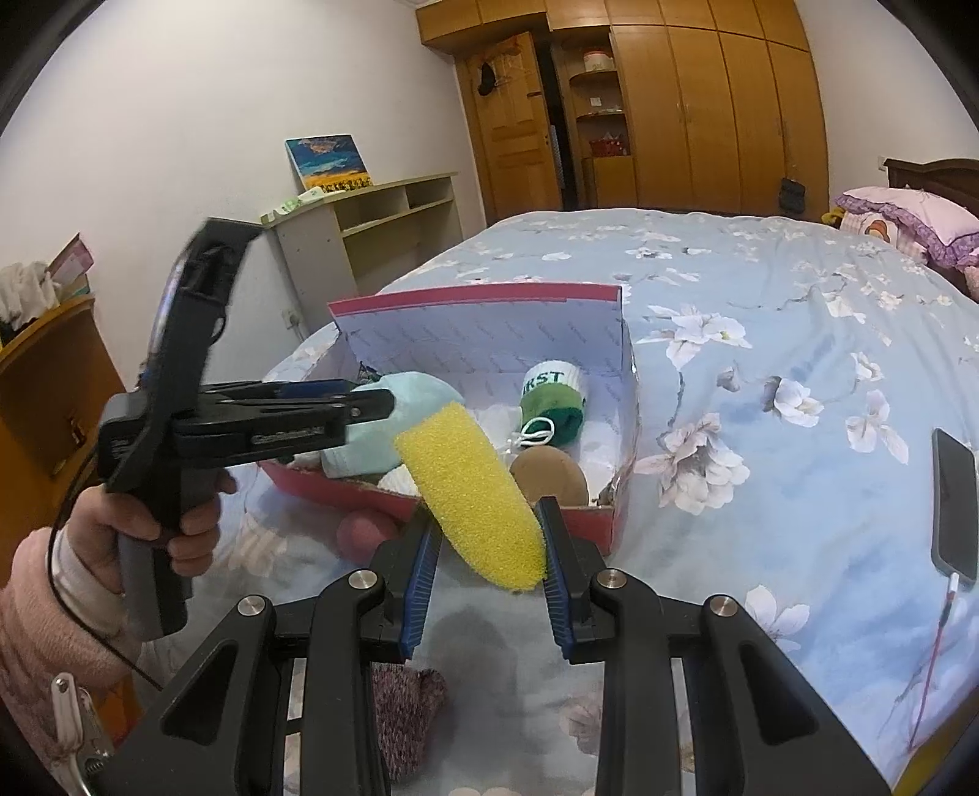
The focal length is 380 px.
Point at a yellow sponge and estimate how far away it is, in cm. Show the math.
Pixel: (481, 509)
Edge pixels: (426, 419), (529, 589)
Apparent span = √((529 - 426)² + (589 - 419)²) = 199 px
Physical span ≈ 5.8 cm
Distance = focal length · physical span / apparent span = 380 · 5.8 / 199 = 11.1 cm
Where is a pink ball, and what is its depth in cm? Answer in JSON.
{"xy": [361, 531], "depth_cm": 21.8}
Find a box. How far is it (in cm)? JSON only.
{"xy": [477, 338], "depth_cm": 33.0}
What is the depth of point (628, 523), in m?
0.22
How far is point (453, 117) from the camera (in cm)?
257.7
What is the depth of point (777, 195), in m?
1.84
